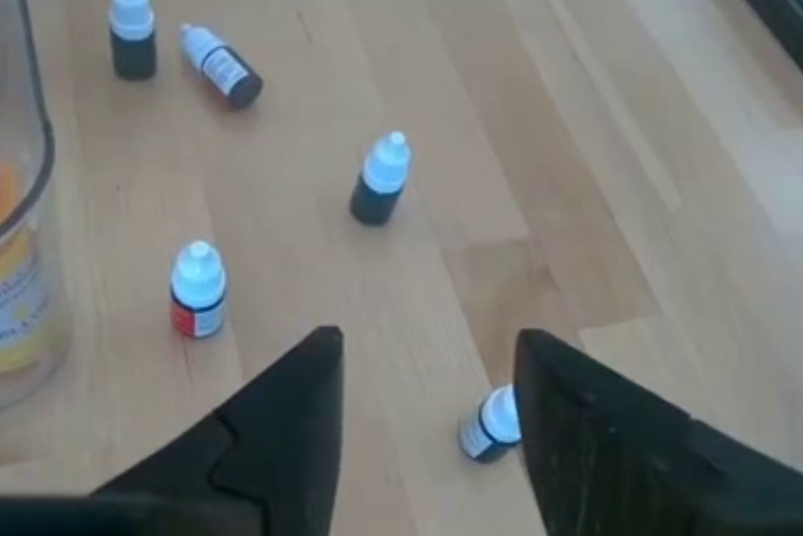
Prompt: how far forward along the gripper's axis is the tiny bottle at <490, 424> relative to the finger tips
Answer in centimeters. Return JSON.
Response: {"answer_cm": 10.3}

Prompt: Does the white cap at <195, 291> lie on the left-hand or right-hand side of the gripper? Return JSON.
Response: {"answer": "left"}

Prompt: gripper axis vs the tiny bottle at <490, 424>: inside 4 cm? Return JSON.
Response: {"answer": false}

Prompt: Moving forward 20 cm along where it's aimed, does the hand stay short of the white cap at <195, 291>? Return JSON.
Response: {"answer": false}

